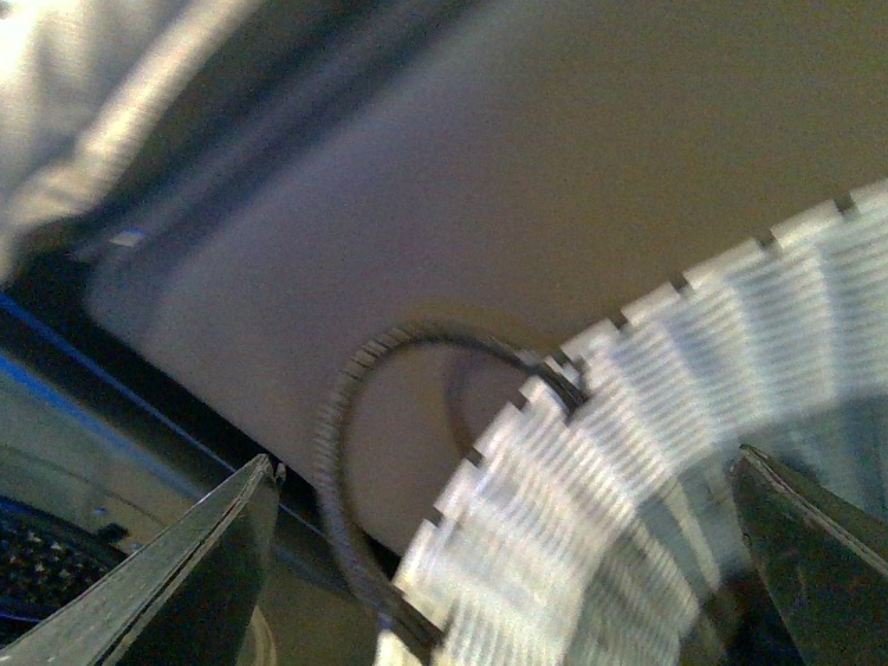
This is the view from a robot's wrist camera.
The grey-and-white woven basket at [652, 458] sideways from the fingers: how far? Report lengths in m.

Right: 0.109 metres.

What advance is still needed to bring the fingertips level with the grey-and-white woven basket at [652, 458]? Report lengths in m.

0.161 metres.

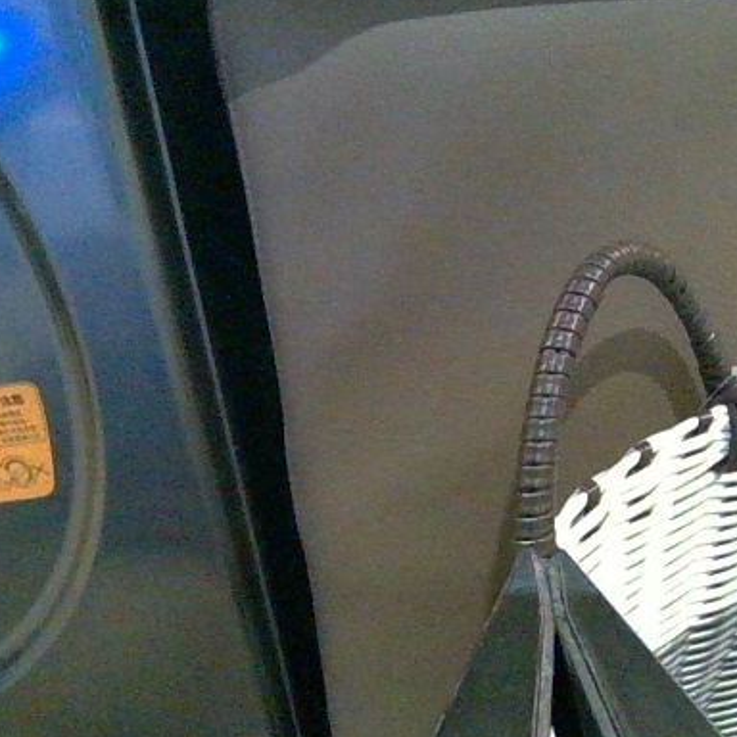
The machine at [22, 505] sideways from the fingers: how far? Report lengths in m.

Left: 0.203 metres.

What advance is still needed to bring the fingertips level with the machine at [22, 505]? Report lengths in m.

0.190 metres.

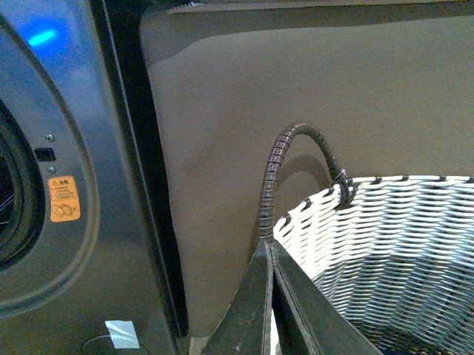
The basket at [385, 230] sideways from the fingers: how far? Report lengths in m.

Right: 0.165 metres.

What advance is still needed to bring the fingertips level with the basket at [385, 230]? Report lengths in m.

0.193 metres.

